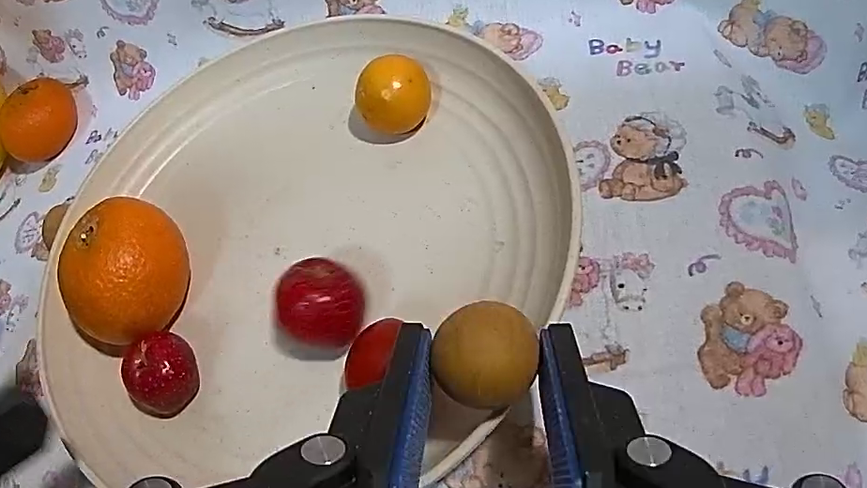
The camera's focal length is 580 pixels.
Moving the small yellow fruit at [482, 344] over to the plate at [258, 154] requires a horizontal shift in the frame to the left.
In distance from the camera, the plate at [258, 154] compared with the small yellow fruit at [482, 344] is farther.
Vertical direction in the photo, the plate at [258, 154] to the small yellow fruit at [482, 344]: down.
